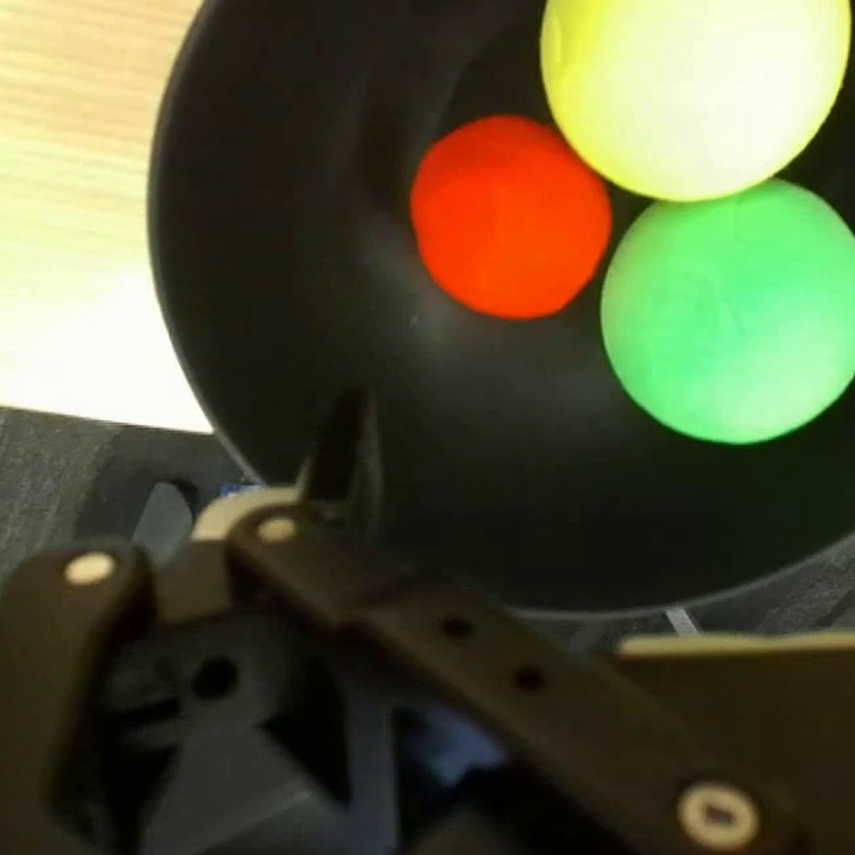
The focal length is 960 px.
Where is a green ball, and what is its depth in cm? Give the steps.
Pixel: (735, 311)
Edge pixels: (715, 200), (763, 441)
Size in pixels = √((763 − 715)² + (441 − 200)²) = 246 px
True size ≈ 5.2 cm
Distance from the camera = focal length × true size / size in pixels = 960 × 5.2 / 246 = 20.3 cm
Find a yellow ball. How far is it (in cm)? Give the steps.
Pixel: (694, 30)
Edge pixels: (542, 57), (846, 57)
Size in pixels = 846 − 542 = 304 px
True size ≈ 5.6 cm
Distance from the camera = focal length × true size / size in pixels = 960 × 5.6 / 304 = 17.7 cm
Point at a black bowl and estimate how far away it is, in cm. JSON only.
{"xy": [361, 48], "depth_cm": 20.1}
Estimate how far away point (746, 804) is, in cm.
6.9
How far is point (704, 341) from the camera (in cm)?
19.5
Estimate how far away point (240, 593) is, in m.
0.109
